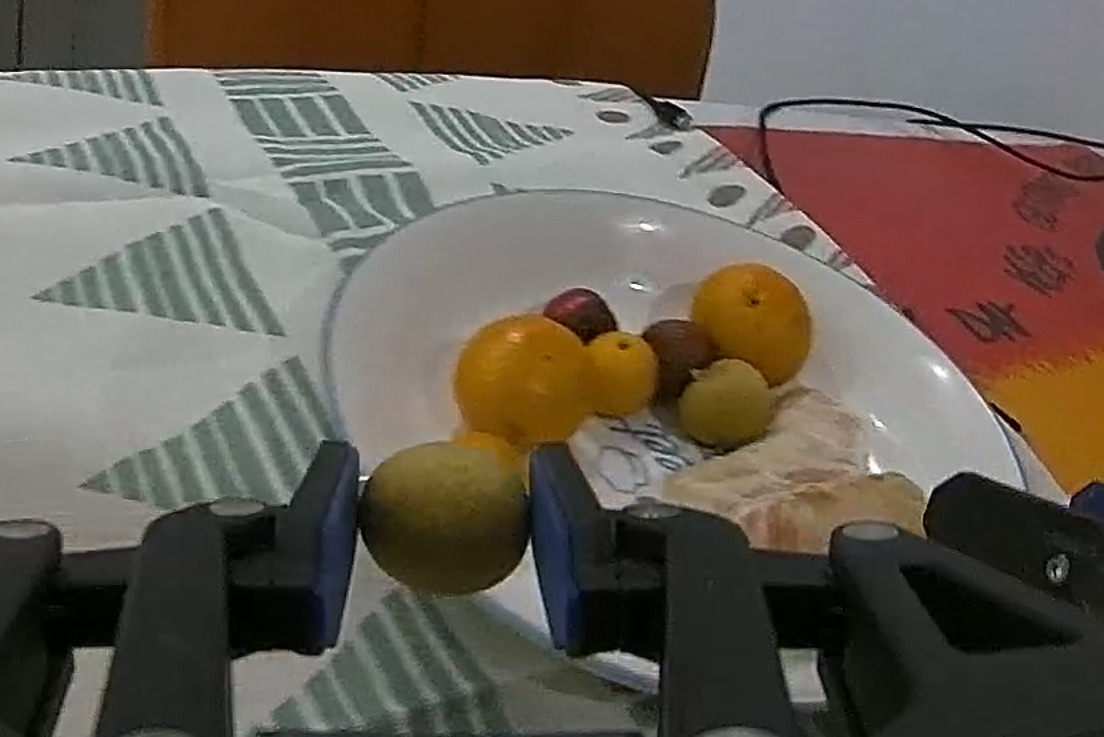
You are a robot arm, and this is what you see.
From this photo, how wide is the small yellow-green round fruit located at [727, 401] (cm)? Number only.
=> 2.9
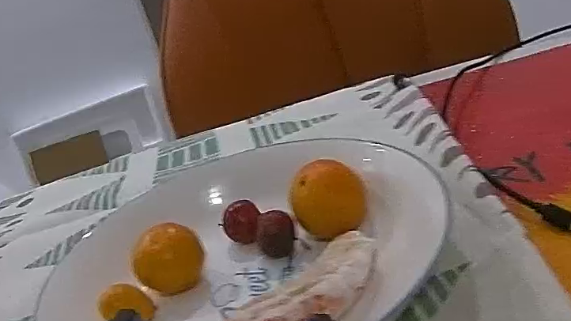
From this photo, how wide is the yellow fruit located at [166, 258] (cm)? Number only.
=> 3.7
